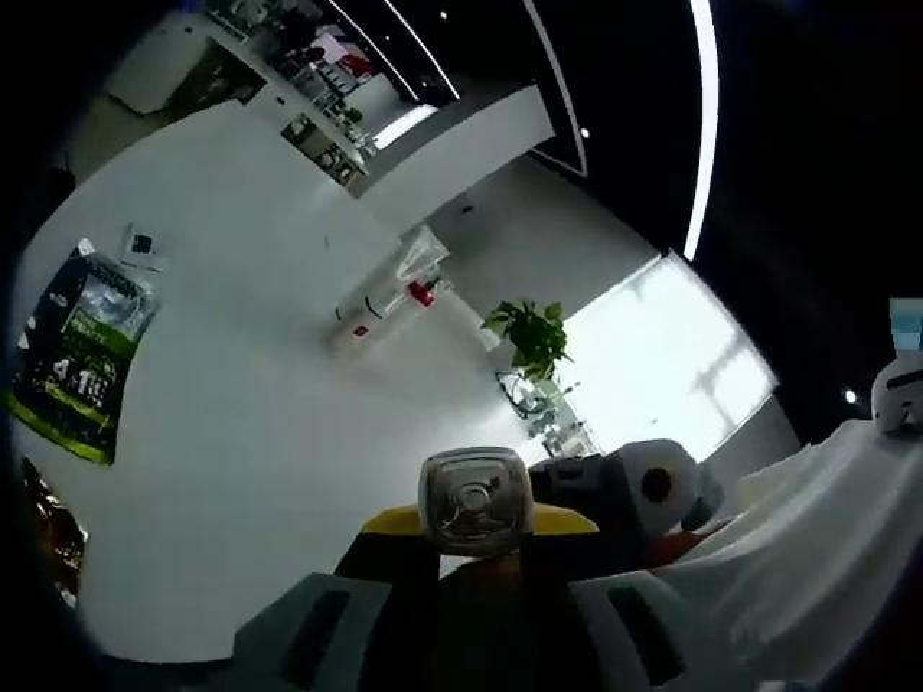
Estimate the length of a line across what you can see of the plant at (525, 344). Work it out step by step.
True size ≈ 33.7 cm
Opposite edges: (523, 302), (528, 378)
Size in pixels = √((528 − 523)² + (378 − 302)²) = 76 px
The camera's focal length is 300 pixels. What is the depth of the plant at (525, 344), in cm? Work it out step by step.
Distance = focal length × true size ÷ size in pixels = 300 × 33.7 ÷ 76 = 133.0 cm
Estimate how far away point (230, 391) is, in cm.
18.4
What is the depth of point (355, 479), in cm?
25.8
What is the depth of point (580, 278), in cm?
282.3
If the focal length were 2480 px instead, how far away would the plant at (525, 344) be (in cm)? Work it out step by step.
Distance = focal length × true size ÷ size in pixels = 2480 × 33.7 ÷ 76 = 1099.7 cm
